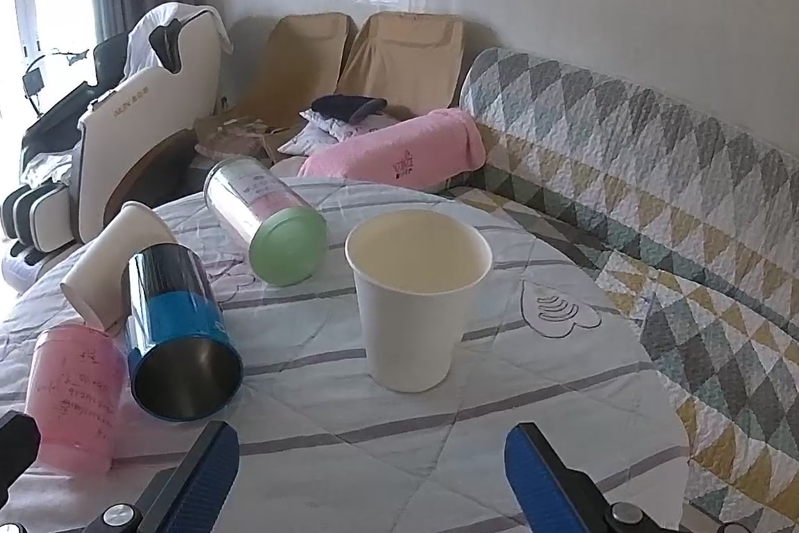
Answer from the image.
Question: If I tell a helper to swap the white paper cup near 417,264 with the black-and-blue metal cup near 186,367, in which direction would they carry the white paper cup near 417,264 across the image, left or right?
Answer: left

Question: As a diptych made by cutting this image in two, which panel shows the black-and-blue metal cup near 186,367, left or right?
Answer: left

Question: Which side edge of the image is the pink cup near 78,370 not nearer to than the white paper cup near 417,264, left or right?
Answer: right

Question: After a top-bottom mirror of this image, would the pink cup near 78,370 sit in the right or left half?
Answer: left

